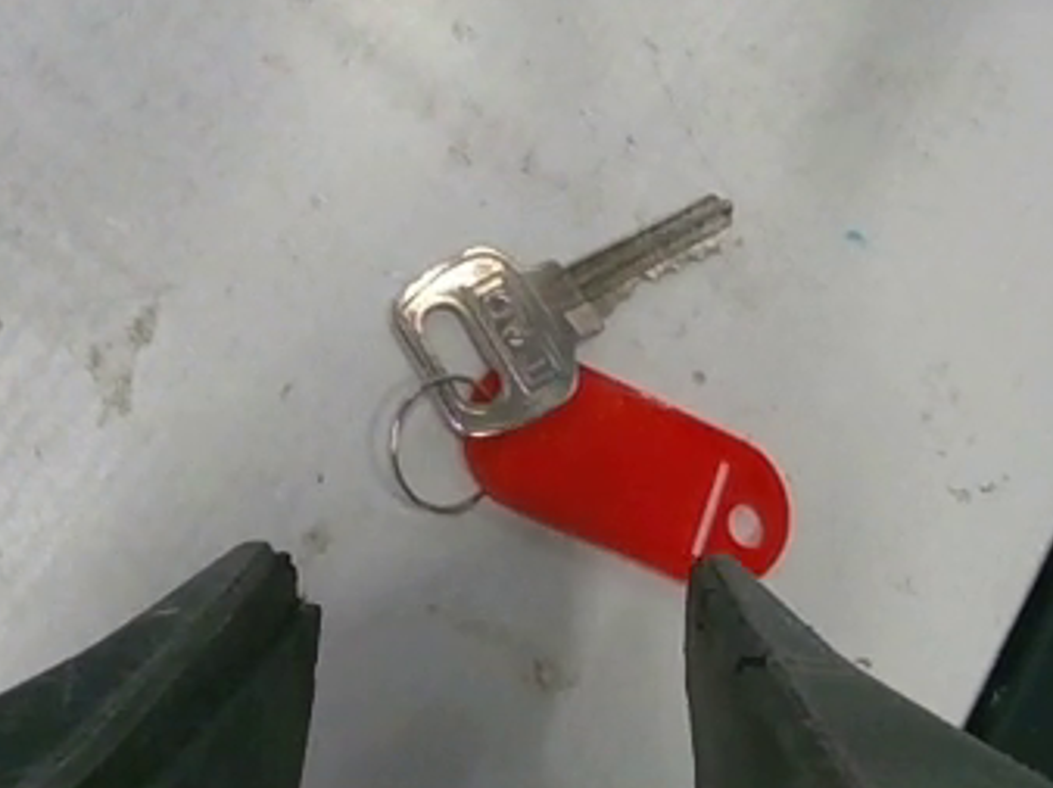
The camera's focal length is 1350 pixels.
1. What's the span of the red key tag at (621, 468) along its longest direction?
0.04 metres.
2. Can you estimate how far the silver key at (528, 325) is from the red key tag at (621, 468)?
0.02 metres.
